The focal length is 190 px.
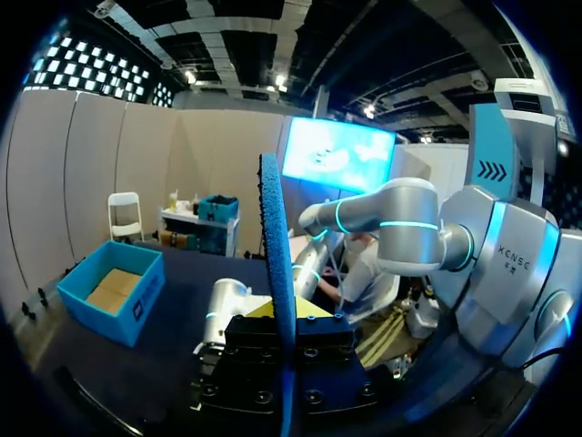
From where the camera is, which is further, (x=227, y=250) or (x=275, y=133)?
(x=275, y=133)

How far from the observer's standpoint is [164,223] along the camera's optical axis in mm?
1643

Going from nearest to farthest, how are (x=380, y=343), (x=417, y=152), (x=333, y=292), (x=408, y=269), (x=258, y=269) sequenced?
(x=408, y=269) < (x=258, y=269) < (x=333, y=292) < (x=380, y=343) < (x=417, y=152)

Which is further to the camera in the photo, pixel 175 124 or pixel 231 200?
pixel 175 124

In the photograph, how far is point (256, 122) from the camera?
2.035 m

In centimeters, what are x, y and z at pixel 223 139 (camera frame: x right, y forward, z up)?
(-81.4, 210.4, 101.8)

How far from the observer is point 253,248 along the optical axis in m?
2.460

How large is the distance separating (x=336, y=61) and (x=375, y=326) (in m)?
5.999

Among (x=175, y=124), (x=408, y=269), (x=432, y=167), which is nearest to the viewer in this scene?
(x=408, y=269)

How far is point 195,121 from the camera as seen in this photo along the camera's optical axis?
2040 mm

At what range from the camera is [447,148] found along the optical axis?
210.7 centimetres

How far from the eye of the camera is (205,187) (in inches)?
89.36

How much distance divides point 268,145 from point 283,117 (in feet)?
1.228

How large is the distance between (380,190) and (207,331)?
481 millimetres

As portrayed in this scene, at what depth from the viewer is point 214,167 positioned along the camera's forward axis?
2198 mm

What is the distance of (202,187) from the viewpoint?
2271 millimetres

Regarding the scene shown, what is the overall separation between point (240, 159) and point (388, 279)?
78.14 inches

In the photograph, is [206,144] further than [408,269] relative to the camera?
Yes

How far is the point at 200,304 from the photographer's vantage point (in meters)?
0.612

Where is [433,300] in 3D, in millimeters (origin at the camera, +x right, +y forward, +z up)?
(1398, 1373, -758)

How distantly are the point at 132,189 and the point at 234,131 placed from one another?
1516 mm

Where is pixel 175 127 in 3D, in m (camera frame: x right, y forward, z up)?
(-1.577, 2.069, 1.306)

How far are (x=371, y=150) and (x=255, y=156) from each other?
1.293m
